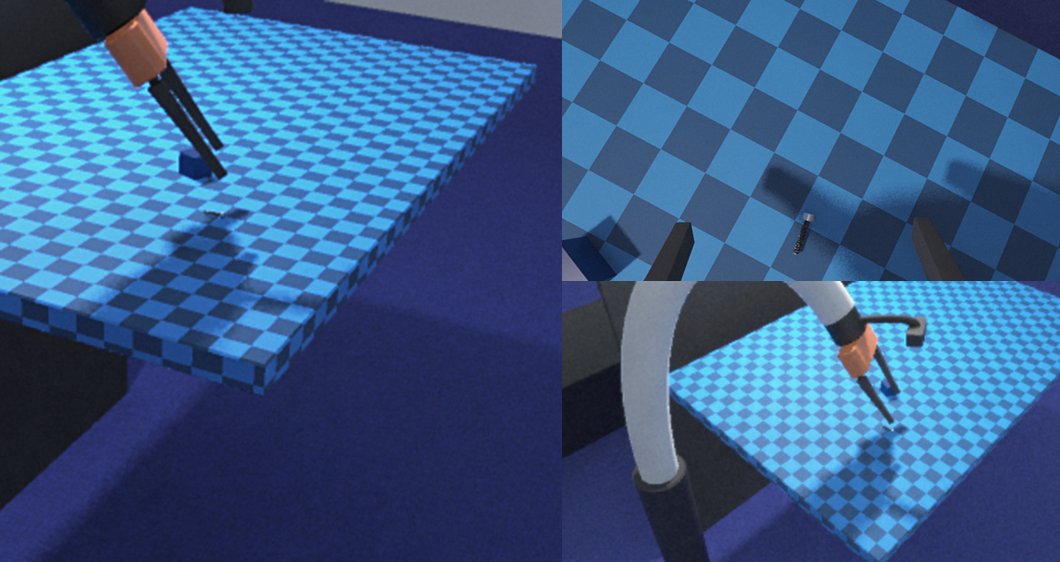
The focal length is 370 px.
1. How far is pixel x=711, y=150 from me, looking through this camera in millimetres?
About 205 mm.
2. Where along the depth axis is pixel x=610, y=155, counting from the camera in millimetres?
About 200 mm.
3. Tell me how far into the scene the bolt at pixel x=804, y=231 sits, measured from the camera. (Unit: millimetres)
About 196 mm.
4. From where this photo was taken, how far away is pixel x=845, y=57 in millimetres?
About 220 mm.
